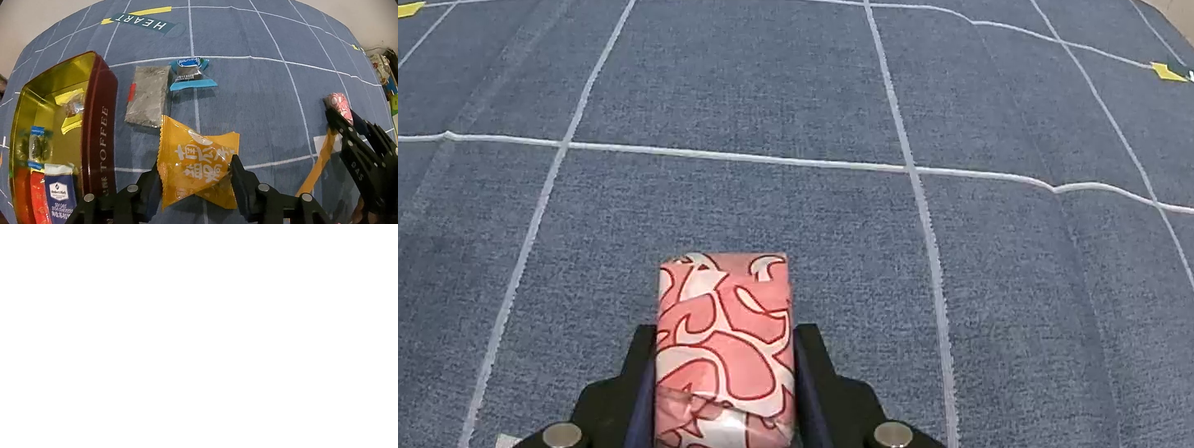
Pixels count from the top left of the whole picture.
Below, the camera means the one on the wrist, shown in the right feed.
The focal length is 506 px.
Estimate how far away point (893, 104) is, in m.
0.192
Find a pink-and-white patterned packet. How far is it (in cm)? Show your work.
Pixel: (723, 343)
Endpoints: (654, 366), (795, 366)
Apparent size = 795 - 654 = 141 px
Real size ~ 2.9 cm
Depth = focal length * real size / apparent size = 506 * 2.9 / 141 = 10.4 cm
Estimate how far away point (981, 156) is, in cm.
17.2
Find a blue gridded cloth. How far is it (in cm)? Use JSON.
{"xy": [1020, 98], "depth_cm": 19.7}
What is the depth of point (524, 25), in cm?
24.0
